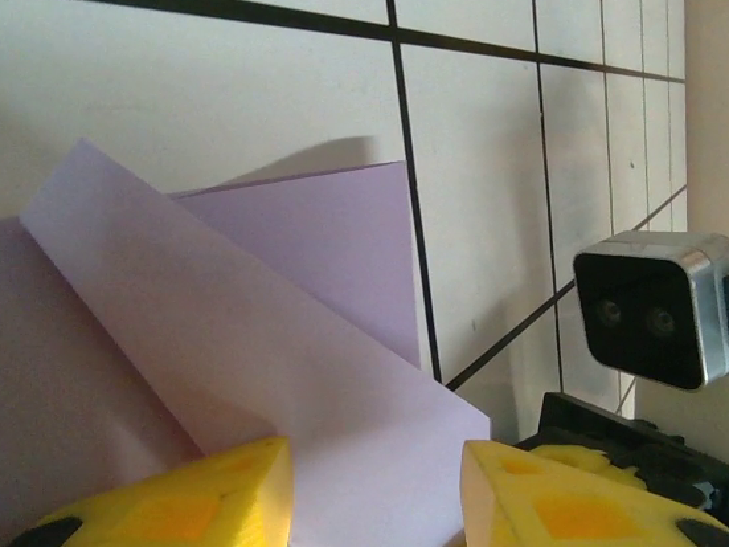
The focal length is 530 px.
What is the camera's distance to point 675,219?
1.557 ft

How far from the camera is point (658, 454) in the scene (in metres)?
0.150

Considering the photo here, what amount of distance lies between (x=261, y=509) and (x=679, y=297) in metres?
0.126

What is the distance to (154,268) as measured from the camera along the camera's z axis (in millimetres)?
80

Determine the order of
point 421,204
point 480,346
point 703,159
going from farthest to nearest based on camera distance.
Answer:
point 703,159 → point 480,346 → point 421,204

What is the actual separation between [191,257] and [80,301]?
0.017 meters

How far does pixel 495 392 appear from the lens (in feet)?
0.601

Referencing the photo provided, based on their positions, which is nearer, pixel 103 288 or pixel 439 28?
pixel 103 288

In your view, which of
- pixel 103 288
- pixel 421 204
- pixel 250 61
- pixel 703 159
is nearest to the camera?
pixel 103 288

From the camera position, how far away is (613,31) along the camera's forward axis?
297 millimetres

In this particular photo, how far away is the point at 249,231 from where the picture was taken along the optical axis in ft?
0.314

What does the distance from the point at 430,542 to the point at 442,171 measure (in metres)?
0.098

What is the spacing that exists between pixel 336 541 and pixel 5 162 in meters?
0.089

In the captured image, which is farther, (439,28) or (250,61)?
(439,28)

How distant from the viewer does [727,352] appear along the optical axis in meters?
0.145

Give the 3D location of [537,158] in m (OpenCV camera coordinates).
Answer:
(0.070, -0.046, 0.210)

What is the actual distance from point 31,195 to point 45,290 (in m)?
0.013

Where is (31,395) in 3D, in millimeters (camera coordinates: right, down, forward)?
(-45, 17, 71)

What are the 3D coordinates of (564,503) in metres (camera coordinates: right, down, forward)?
(0.027, 0.031, 0.071)

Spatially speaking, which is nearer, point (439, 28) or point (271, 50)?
point (271, 50)

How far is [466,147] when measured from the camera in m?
0.163

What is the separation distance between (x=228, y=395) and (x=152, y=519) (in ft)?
0.082

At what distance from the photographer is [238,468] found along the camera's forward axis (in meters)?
0.078
